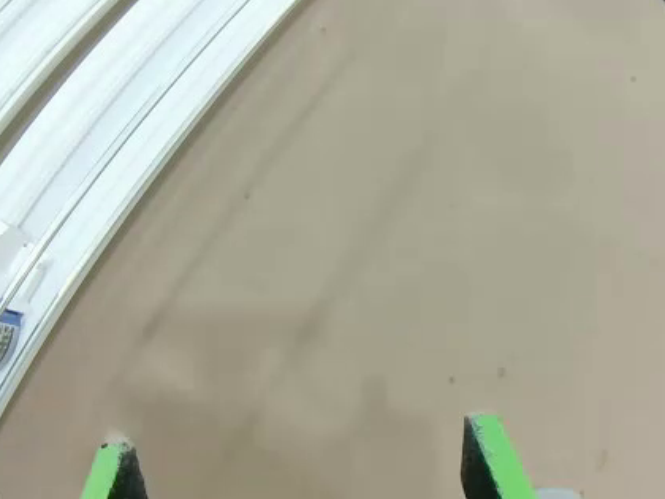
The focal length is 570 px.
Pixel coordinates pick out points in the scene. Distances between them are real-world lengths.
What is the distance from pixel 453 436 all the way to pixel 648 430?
0.123 meters

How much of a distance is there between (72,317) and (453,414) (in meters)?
0.179

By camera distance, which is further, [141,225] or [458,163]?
[458,163]

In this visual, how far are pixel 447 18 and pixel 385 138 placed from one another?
87 millimetres

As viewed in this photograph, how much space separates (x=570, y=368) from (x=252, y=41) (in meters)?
0.229

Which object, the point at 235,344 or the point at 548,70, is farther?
the point at 548,70

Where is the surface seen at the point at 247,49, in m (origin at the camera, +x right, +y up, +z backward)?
(-0.041, 0.097, -0.266)

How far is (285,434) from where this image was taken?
241 millimetres

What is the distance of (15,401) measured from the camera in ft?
0.725

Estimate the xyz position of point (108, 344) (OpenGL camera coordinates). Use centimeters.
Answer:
(-9.7, -4.0, -23.4)

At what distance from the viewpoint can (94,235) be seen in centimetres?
23.7

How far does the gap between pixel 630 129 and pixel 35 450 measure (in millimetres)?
363

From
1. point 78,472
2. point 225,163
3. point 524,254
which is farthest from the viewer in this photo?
point 524,254

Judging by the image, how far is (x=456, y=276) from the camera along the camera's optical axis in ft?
0.889

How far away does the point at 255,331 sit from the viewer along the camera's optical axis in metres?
0.248

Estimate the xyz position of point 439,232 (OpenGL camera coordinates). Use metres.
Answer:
(0.051, 0.009, -0.274)

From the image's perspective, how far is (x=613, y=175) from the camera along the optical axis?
303mm

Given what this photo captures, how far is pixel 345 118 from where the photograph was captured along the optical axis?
0.903 ft

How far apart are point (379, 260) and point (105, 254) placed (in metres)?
0.124

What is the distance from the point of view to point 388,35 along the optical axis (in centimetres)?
29.0

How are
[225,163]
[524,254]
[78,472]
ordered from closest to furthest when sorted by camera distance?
[78,472] → [225,163] → [524,254]

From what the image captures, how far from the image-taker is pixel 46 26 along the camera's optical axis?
9.86 inches

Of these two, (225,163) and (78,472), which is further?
(225,163)
